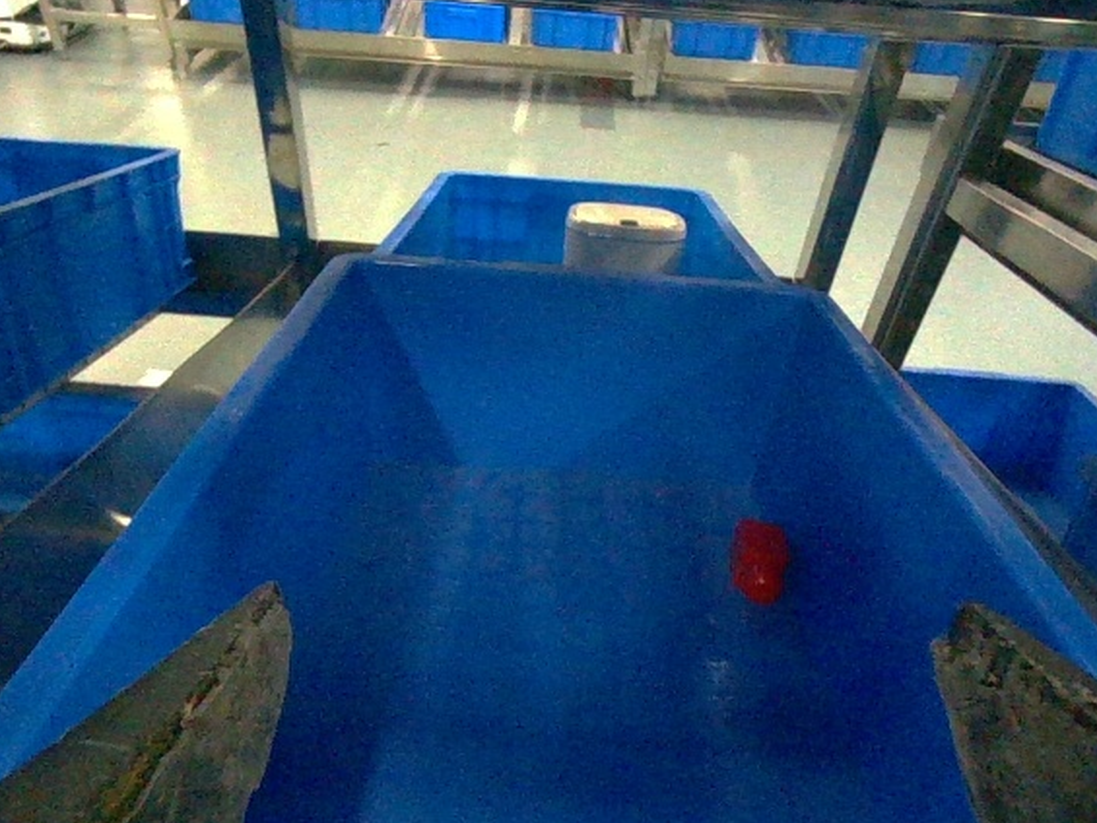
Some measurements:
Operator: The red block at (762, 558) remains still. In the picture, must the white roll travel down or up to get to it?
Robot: down
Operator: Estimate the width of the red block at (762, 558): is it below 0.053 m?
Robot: yes
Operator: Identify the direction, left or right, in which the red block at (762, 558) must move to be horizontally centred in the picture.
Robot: left
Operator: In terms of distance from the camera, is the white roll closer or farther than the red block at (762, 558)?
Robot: farther
